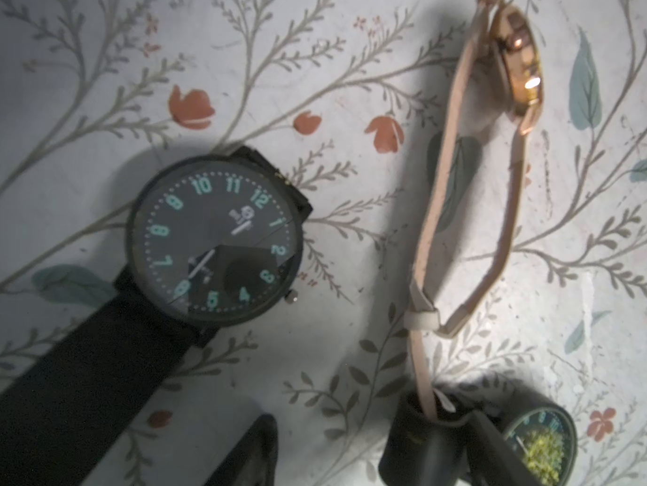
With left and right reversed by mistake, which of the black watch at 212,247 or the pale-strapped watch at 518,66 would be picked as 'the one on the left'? the pale-strapped watch
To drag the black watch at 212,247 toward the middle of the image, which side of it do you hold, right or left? right
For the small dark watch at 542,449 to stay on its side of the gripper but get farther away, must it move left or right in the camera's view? right
